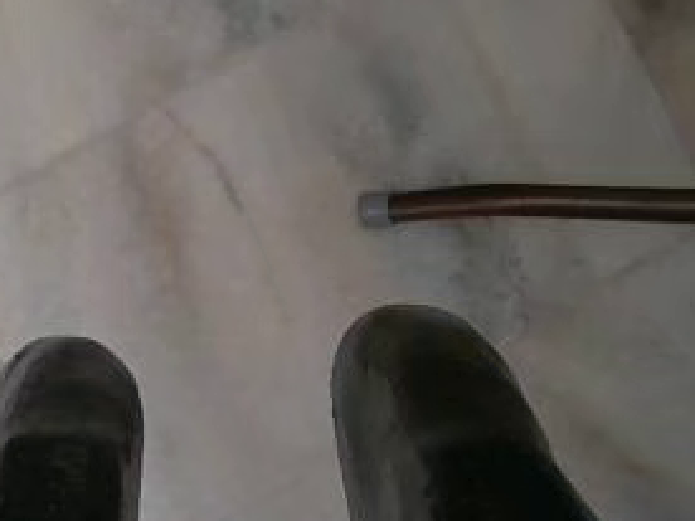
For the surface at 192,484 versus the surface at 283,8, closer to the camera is the surface at 192,484.
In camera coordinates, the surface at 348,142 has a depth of seventy-six centimetres.
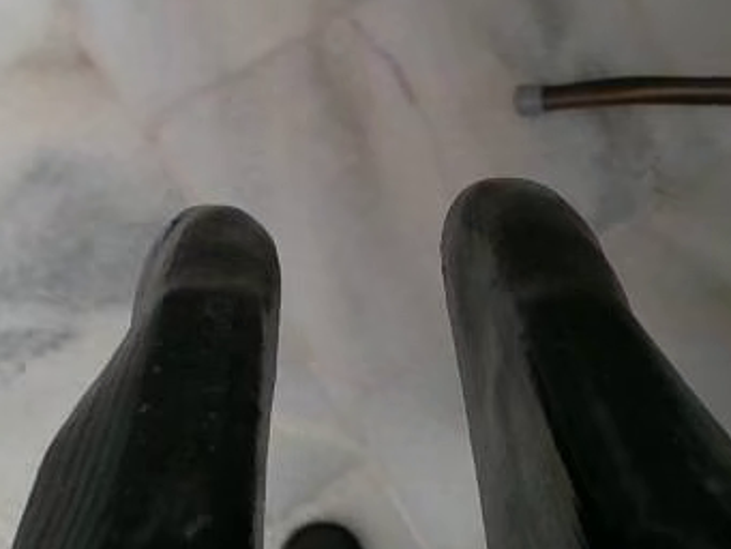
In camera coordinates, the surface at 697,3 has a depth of seventy-nine centimetres.
